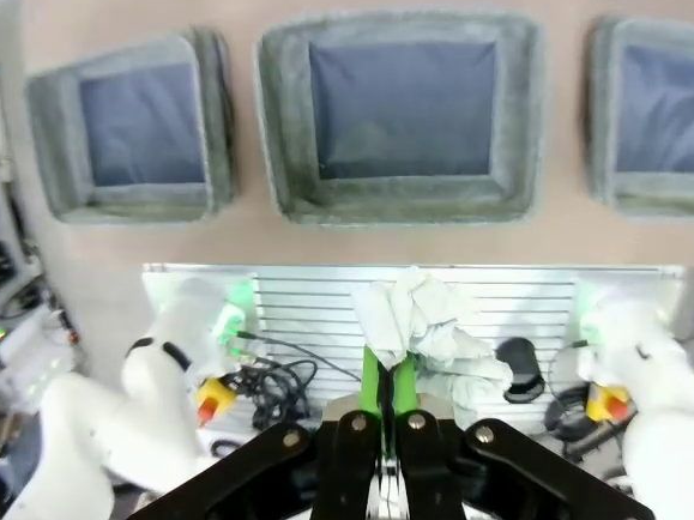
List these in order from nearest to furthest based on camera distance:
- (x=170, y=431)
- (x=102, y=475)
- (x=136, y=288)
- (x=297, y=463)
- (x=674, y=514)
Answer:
1. (x=297, y=463)
2. (x=674, y=514)
3. (x=102, y=475)
4. (x=170, y=431)
5. (x=136, y=288)

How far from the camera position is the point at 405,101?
46.4cm

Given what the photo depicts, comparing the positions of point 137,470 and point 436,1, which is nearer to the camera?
point 436,1

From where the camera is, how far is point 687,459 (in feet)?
1.21

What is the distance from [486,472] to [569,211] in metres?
0.49

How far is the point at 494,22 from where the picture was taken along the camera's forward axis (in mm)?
389

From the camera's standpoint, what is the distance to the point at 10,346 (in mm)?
1792

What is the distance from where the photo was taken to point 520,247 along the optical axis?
53.3 centimetres

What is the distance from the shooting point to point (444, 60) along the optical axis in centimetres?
43.4

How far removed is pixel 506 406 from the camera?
0.85 meters

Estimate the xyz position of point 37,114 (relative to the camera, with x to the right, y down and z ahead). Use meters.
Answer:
(-0.432, -0.201, 0.469)

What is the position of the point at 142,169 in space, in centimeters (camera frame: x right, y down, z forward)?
(-28.8, -12.6, 55.4)

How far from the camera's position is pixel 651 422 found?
0.42 metres

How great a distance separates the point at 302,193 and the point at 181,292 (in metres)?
0.41

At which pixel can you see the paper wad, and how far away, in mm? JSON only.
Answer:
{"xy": [415, 318], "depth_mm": 137}

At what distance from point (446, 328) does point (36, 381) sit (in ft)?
8.56

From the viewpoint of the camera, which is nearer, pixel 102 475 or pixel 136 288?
pixel 102 475

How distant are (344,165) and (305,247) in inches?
5.08
